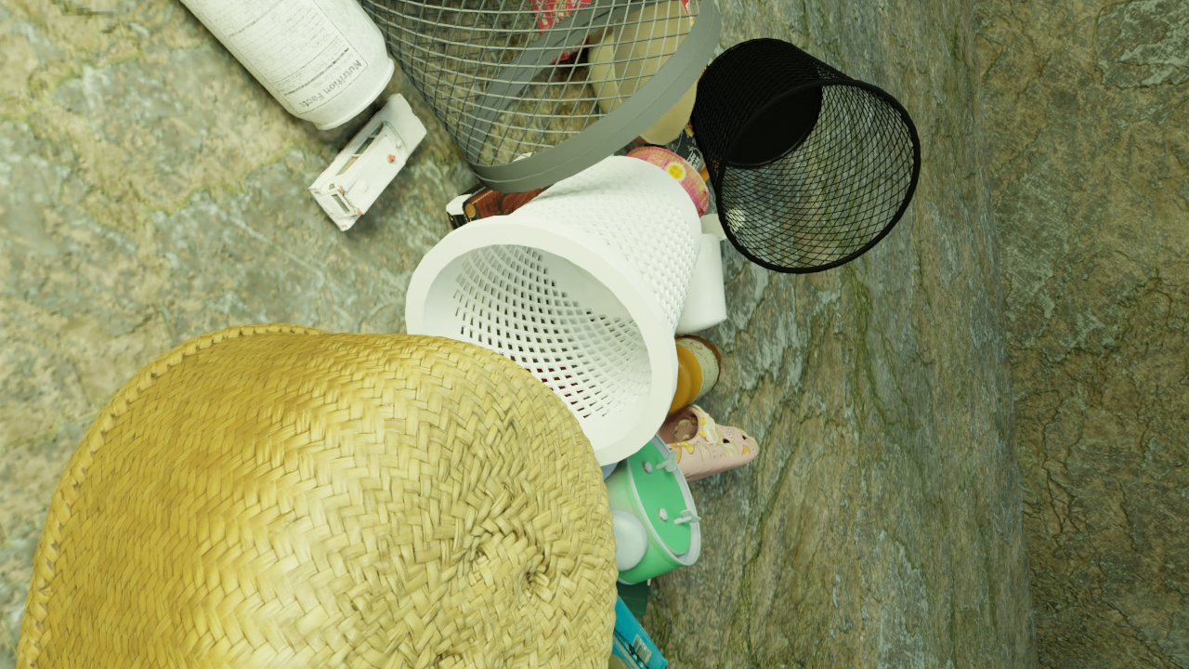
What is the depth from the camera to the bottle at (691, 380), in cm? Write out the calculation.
Edges: (681, 336), (673, 414)
True span across the line of sight ≈ 8.2 cm
Span in the image = √((681 − 673)² + (414 − 336)²) = 78 px
Focal length ≈ 850 px
Depth = focal length × true span / span in the image = 850 × 8.2 / 78 = 89.4 cm
